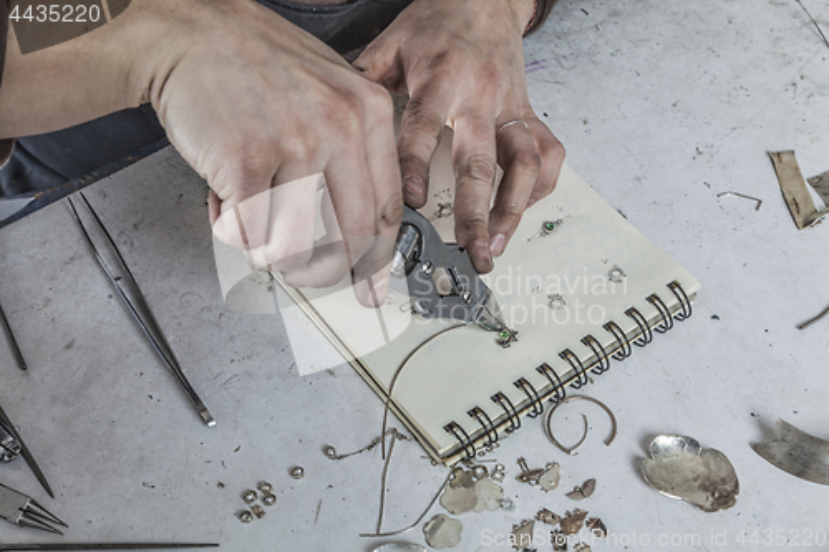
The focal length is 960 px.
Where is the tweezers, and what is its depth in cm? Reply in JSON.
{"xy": [135, 299], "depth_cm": 45.2}
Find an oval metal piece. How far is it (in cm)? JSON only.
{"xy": [690, 473], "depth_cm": 40.9}
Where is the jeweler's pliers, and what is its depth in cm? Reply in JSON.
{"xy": [458, 276], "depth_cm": 43.6}
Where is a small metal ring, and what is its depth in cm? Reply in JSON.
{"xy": [581, 441], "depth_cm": 41.8}
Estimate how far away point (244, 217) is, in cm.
37.7
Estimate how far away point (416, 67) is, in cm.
47.1
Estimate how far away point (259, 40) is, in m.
0.382
